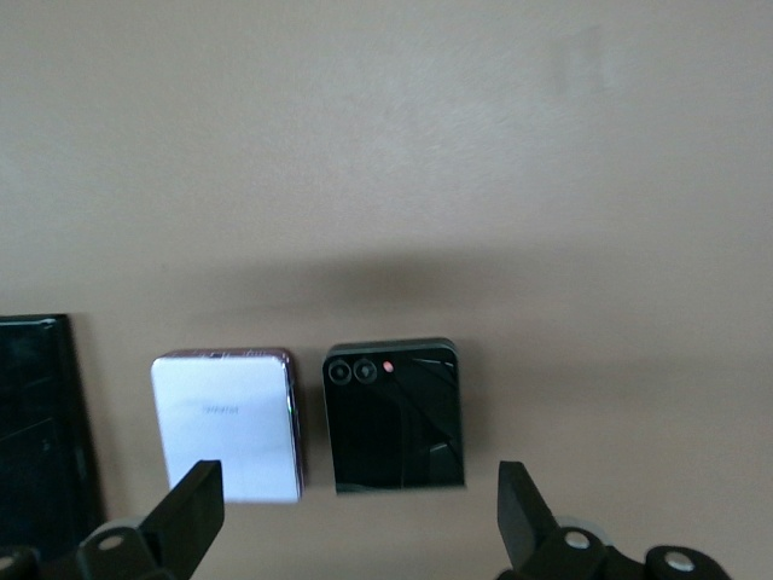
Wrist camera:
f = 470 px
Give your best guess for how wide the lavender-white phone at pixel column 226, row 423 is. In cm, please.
7.6

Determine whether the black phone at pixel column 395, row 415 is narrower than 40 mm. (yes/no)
no

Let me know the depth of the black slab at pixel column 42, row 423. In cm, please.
26.2

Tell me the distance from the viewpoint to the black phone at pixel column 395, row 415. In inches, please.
9.6

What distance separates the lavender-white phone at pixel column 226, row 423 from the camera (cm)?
25.0

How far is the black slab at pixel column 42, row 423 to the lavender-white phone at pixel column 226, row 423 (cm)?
10.9

